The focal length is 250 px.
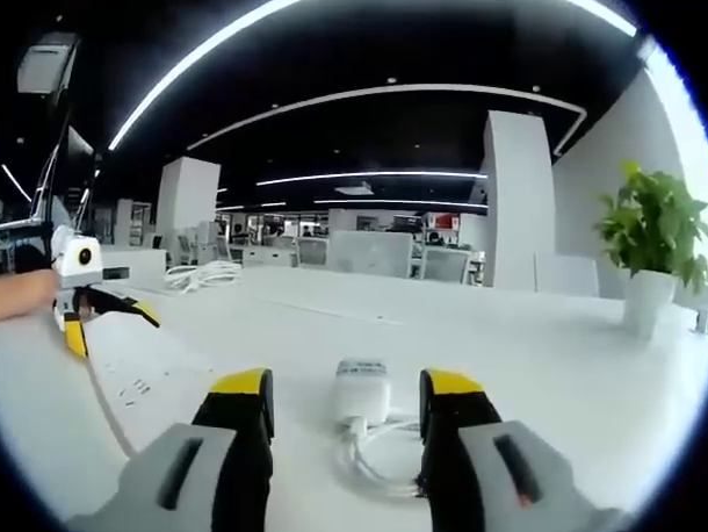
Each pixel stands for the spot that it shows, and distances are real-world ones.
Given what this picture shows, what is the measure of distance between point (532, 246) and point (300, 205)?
4.11m

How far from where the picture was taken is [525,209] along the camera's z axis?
1.98 m

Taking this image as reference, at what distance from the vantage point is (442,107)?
2428mm

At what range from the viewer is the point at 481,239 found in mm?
4207

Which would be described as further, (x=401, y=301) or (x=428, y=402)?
(x=401, y=301)

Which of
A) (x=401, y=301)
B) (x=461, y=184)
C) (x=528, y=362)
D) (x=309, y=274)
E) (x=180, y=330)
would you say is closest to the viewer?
(x=528, y=362)

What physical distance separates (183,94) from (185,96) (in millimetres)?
50

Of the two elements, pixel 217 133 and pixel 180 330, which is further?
pixel 217 133

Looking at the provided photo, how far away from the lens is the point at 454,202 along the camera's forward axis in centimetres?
442.1

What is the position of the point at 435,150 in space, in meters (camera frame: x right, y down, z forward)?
(1.348, -1.885, 3.539)

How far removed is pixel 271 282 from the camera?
2.236 feet

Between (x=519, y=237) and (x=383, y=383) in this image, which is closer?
(x=383, y=383)

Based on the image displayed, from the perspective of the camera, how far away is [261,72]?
76.93 inches

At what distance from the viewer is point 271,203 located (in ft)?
15.81

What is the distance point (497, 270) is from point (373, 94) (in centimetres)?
242.1

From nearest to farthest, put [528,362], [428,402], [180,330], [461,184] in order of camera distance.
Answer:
[428,402] → [528,362] → [180,330] → [461,184]

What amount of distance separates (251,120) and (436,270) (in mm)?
3160

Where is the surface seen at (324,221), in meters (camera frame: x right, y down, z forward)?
(-0.577, -0.877, 4.730)

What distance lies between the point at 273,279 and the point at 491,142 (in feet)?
8.78

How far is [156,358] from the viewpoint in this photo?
0.566 ft

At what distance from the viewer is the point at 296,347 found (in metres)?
0.26

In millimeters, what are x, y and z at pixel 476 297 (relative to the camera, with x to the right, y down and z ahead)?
(338, 87, 613)

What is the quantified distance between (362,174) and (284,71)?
263.7cm
